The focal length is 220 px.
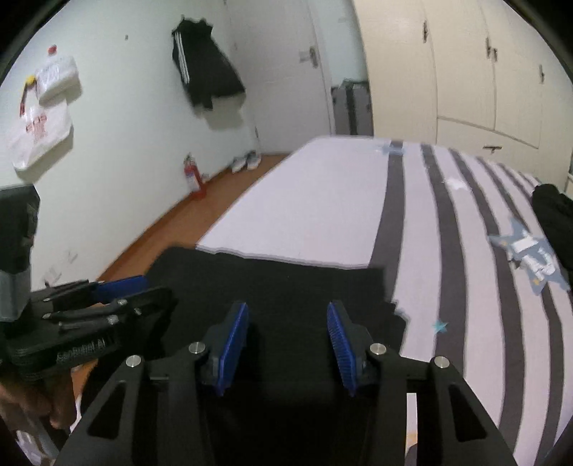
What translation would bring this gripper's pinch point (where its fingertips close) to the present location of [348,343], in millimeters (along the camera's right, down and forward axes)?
(24, 1, -52)

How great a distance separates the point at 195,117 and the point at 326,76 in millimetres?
1151

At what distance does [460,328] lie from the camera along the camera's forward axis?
159 mm

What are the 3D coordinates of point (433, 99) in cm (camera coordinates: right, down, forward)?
(86.7, -85.6, 84.0)

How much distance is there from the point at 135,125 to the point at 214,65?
2.793 feet

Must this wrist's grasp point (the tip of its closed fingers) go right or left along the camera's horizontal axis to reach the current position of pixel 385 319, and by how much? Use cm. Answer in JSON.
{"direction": "right", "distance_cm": 6.9}

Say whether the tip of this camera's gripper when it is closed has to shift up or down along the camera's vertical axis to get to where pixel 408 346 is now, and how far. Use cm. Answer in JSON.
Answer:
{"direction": "down", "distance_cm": 5.7}

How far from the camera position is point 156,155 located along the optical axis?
1.260 m

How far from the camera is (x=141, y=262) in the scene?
114.2 centimetres

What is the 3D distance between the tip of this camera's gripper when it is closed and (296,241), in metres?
0.185

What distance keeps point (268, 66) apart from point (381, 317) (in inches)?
88.71

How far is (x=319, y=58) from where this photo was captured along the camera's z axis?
1350mm

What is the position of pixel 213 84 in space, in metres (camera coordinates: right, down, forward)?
(-0.580, -1.323, 1.374)

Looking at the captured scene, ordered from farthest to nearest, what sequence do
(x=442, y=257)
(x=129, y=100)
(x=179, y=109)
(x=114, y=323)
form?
(x=179, y=109) → (x=129, y=100) → (x=442, y=257) → (x=114, y=323)

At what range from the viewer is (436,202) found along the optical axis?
0.319 m

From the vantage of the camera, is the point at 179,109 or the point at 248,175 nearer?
the point at 179,109

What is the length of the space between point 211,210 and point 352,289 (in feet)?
4.698

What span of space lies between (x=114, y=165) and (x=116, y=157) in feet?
0.159

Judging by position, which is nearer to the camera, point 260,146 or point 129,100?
point 129,100

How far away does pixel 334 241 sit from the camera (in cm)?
29.5

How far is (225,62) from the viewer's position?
1.367 m

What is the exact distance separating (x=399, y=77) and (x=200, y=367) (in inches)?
58.05

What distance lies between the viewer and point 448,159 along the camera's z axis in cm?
45.0

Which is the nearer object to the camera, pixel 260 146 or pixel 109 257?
pixel 109 257

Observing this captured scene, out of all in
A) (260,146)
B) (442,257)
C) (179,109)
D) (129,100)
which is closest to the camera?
(442,257)

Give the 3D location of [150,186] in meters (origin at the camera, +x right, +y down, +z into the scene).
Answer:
(-0.937, -0.416, 1.283)

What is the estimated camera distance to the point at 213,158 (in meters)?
1.745
